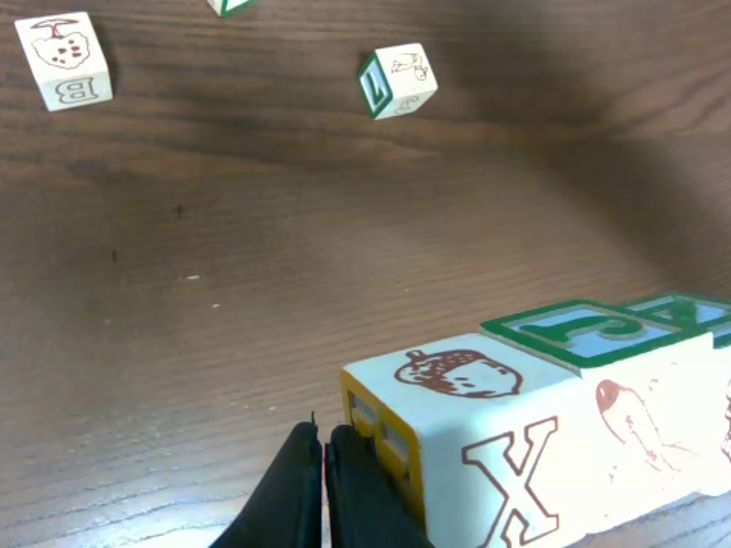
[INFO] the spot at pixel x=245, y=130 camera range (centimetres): 26.3
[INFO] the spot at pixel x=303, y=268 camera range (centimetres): 26.2
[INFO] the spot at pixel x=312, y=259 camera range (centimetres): 26.5
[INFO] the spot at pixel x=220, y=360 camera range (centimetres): 23.7
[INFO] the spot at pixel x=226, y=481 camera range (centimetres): 22.8
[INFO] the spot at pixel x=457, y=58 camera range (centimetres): 32.9
